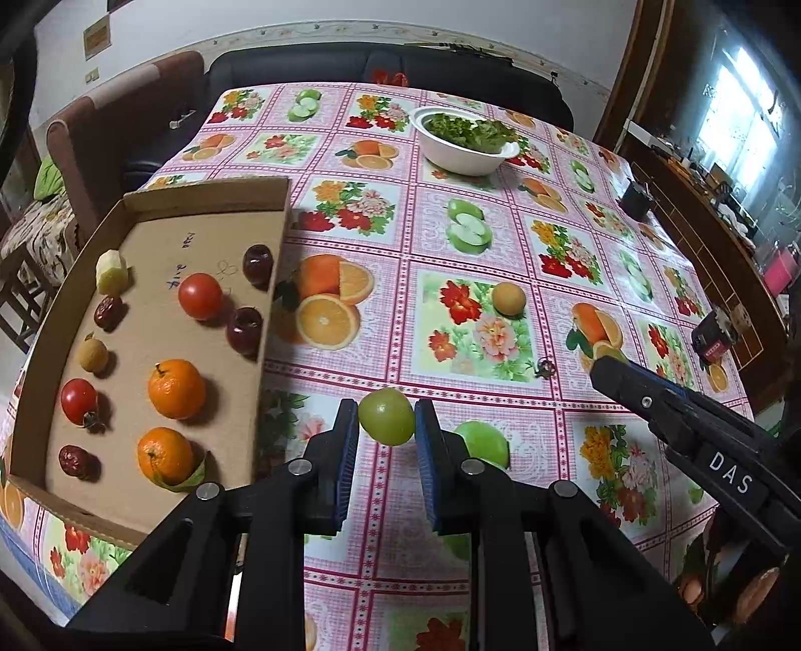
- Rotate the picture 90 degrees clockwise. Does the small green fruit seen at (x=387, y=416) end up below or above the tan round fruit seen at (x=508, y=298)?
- above
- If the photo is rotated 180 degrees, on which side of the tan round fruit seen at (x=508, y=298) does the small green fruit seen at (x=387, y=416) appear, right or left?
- right
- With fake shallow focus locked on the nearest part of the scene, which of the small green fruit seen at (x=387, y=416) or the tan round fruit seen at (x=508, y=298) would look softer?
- the tan round fruit
